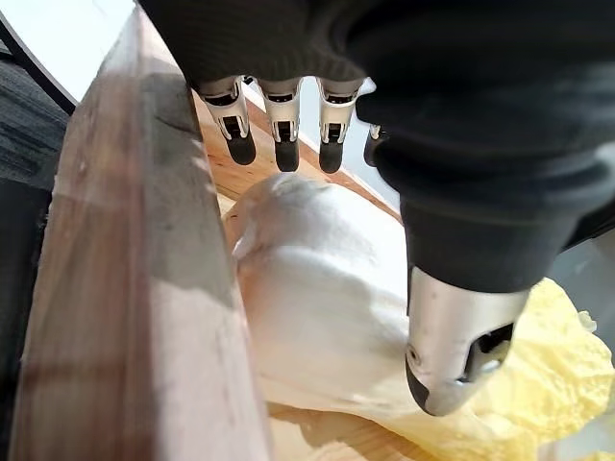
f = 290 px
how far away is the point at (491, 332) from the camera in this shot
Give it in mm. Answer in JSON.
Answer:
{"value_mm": 76}
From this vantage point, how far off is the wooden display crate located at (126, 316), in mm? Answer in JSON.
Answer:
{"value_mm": 57}
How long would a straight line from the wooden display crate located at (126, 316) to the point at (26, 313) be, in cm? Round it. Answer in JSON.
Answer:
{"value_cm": 12}
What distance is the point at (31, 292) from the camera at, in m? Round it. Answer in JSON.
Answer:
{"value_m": 0.13}
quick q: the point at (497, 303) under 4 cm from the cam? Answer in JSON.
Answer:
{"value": false}
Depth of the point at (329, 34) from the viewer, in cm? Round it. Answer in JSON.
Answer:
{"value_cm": 6}
